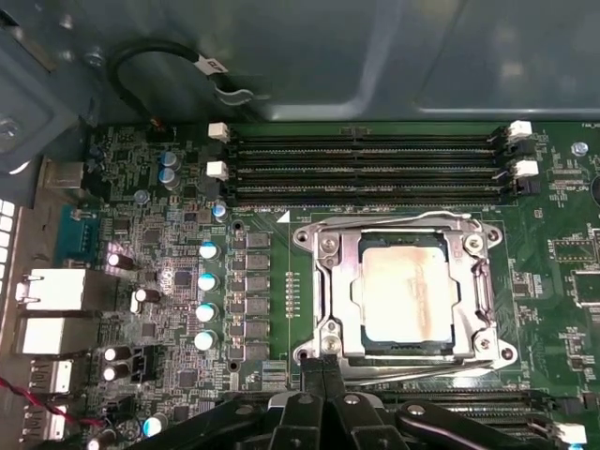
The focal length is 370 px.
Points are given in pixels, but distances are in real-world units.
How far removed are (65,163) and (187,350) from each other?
10.1cm

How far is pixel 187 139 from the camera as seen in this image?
19.6 cm

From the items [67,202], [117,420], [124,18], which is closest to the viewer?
[124,18]

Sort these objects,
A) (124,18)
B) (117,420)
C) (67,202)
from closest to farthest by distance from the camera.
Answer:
1. (124,18)
2. (117,420)
3. (67,202)

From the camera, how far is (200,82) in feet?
0.551

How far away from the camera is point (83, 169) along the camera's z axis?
0.549 feet

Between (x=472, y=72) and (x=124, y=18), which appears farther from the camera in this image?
(x=472, y=72)

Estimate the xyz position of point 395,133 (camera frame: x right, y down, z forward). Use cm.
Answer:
(5.1, -5.0, 19.5)

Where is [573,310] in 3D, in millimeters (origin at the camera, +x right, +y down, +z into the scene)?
(131, 39, 175)

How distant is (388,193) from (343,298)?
0.057 m

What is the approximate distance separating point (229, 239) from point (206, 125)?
0.209 ft

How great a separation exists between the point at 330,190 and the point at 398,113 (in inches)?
2.17

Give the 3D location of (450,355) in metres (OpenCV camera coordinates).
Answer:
(0.068, 0.057, 0.165)

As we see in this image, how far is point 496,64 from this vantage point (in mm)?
157

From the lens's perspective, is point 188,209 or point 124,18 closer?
point 124,18

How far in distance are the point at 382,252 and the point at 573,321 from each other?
0.318 feet

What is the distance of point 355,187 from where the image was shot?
0.188 metres

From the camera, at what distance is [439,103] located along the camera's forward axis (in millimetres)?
186

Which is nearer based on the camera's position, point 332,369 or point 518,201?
point 332,369

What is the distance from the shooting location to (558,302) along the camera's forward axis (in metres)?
0.176

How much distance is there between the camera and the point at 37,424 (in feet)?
0.495

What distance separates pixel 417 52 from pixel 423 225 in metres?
0.078

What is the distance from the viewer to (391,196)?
18.6 centimetres
